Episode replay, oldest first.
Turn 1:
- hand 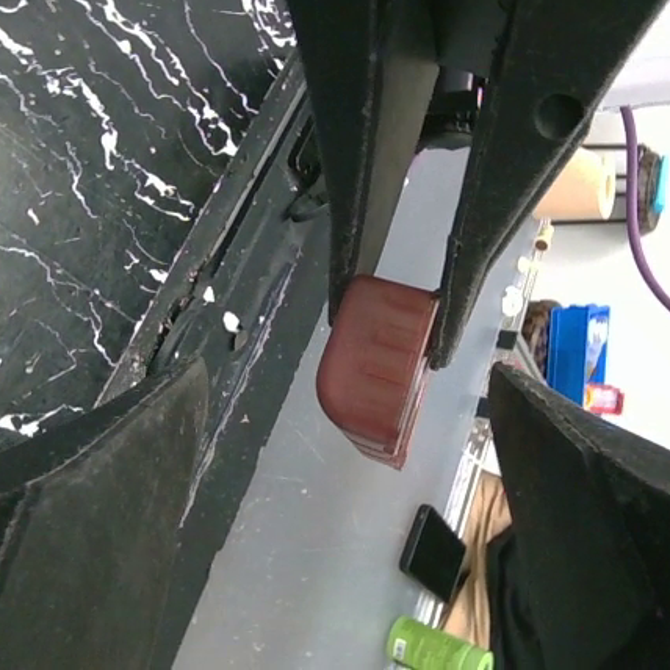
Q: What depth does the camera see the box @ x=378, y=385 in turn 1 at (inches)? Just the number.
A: 5
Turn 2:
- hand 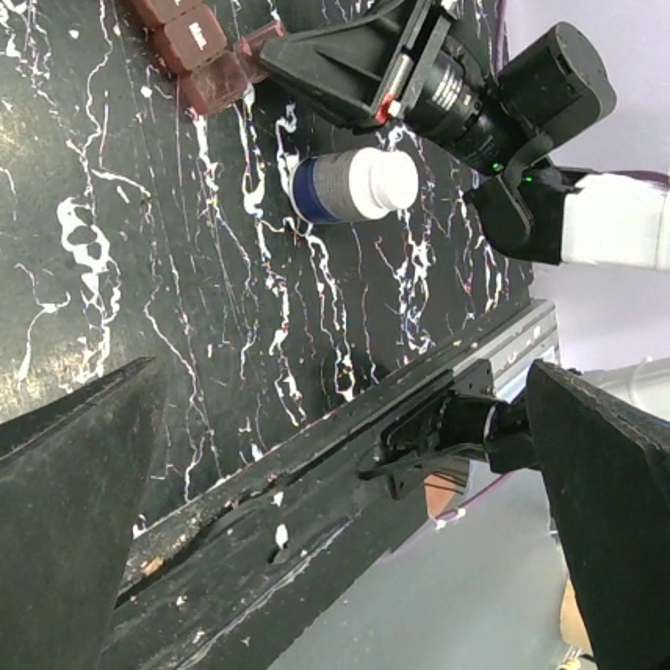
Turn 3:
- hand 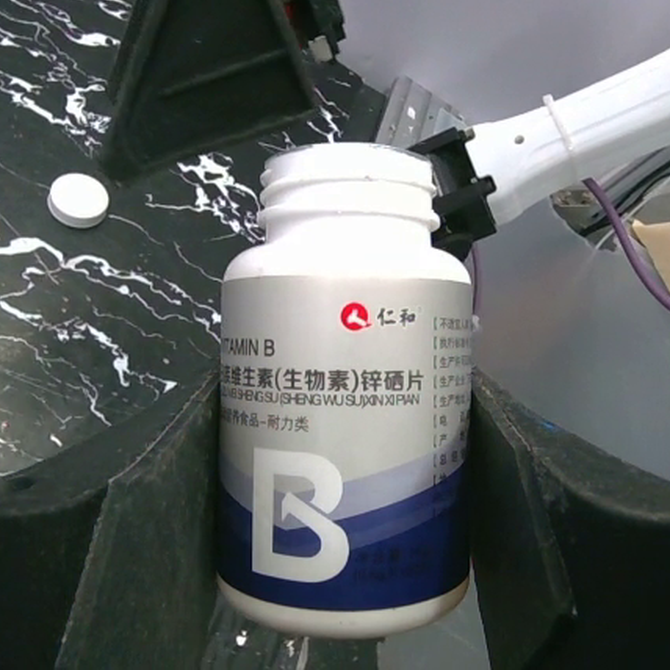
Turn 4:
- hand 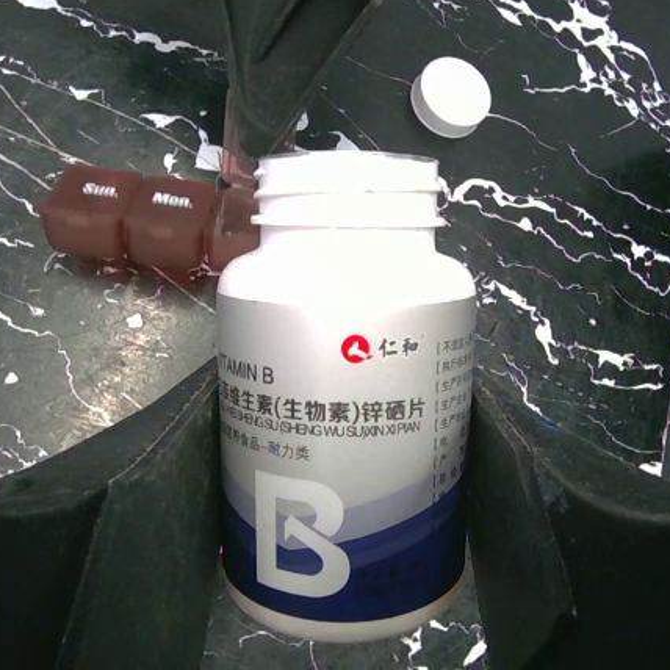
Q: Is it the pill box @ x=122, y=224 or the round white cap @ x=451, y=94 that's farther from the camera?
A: round white cap
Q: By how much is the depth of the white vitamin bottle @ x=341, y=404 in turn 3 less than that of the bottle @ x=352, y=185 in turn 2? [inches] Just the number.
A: 12
